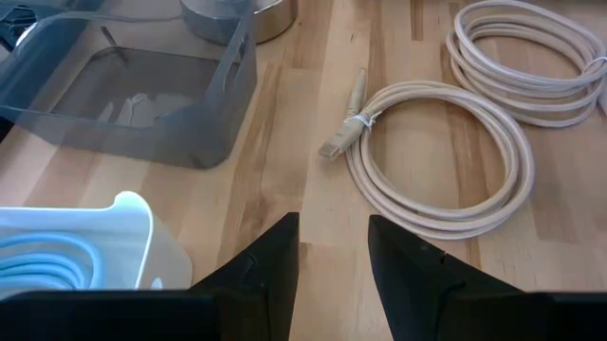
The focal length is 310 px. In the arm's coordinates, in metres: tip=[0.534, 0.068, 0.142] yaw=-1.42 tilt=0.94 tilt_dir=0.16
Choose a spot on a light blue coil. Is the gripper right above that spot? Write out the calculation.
Light blue coil: pixel (39, 260)
Where the gripper would land: (325, 298)
Gap right in the image ≈ -0.200 m
Gap up in the image ≈ 0.023 m
Image right, in the arm's axes = (cos(yaw), sin(yaw)) = (cos(-1.42), sin(-1.42)) = (0.150, -0.989)
Image up, in the arm's axes = (-sin(yaw), cos(yaw)) = (0.989, 0.150)
Move = gap right · image right + gap up · image up = -0.200 · (0.150, -0.989) + 0.023 · (0.989, 0.150) = (-0.007, 0.201) m
Goal = tip + move = (0.534, 0.068) + (-0.007, 0.201) = (0.527, 0.269) m
Distance to move = √((-0.007)² + 0.201²) = 0.201 m
Lined up (within 0.02 m)? 0.201 ≥ 0.02, so no
